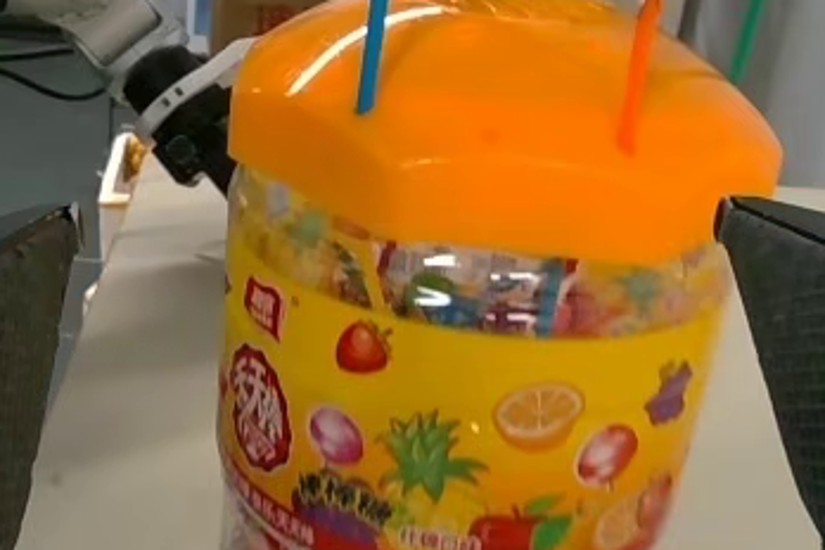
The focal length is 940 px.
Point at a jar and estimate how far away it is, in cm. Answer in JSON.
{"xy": [472, 375], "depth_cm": 21.1}
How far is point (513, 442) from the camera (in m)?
0.218
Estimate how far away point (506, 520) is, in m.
0.226
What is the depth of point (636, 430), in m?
0.226
